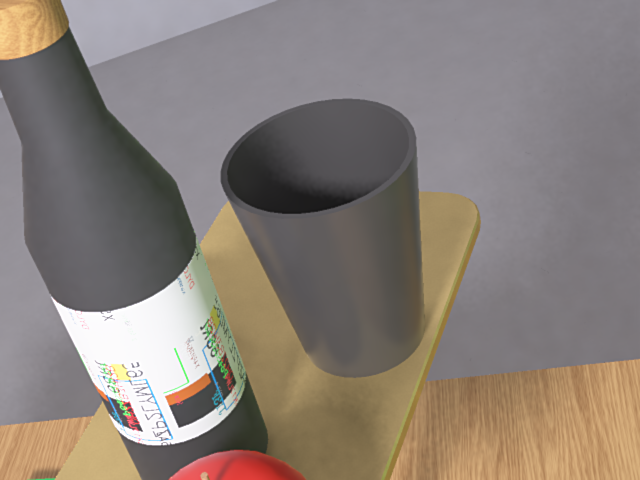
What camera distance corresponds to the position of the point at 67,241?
0.40m

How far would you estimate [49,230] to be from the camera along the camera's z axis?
39.6 cm

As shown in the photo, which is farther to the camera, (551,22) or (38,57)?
(551,22)

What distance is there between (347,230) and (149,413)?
10.7 cm

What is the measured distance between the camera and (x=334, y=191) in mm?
530

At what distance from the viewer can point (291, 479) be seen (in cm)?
40.9

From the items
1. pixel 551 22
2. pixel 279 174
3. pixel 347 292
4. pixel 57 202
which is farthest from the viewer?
pixel 551 22

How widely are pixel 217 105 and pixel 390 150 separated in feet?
7.28

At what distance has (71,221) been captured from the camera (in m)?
0.39

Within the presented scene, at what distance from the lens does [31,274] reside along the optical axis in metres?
2.32

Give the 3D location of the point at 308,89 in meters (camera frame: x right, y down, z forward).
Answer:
(-0.027, -0.355, 2.652)

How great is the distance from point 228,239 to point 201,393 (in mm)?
184

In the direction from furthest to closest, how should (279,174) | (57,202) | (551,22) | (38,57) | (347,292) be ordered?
(551,22) → (279,174) → (347,292) → (57,202) → (38,57)

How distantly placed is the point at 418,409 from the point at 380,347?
1.299ft

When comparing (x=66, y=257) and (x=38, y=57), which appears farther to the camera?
(x=66, y=257)

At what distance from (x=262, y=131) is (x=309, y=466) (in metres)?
0.15

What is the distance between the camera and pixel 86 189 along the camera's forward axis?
0.39 meters

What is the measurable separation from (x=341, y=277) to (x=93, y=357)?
10.7cm

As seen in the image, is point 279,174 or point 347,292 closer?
point 347,292

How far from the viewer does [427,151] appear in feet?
7.73

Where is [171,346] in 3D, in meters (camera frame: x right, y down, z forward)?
(-0.056, 0.041, 0.428)

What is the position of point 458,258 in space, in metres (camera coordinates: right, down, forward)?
(0.070, 0.009, 0.568)

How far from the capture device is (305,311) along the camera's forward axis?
1.613 feet
